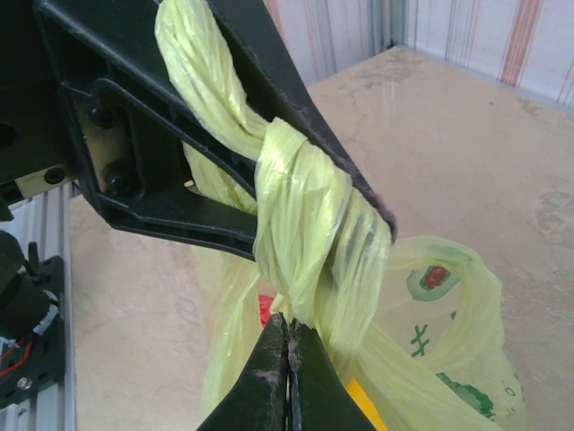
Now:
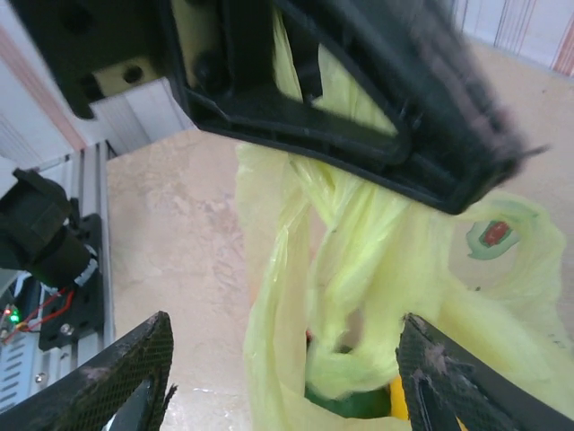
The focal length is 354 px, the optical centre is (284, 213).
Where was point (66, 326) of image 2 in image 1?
[24, 380]
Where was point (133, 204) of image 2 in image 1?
[96, 243]
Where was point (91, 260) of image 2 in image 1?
[51, 306]
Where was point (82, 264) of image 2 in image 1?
[42, 311]
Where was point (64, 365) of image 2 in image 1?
[21, 423]
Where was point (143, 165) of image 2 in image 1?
hidden
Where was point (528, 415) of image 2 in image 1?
on the gripper
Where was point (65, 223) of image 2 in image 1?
[21, 271]
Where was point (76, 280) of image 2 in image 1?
[35, 329]
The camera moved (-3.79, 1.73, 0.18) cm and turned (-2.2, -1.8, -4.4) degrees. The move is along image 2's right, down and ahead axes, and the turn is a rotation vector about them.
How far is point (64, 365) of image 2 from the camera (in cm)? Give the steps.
Match in image 1: (21, 423)
Lens distortion: small
Corrected for the turn = (21, 423) rotated by (2.2, 1.8, 4.4) degrees = (29, 381)
Parallax in x = 29 - 64 = -35 px
Pixels from centre = 29 - 284 = -255 px
Depth = (focal length * move right - pixels from centre * move ahead) / parallax = (354 * (-3.79) - (-255) * 0.18) / (-35) = (-1341.66 - (-45.9)) / (-35) = -1295.76 / (-35) = 37.0 cm
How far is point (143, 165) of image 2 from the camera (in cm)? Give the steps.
Match in image 1: hidden, so can't triangulate
Estimated depth ≈ 59.5 cm
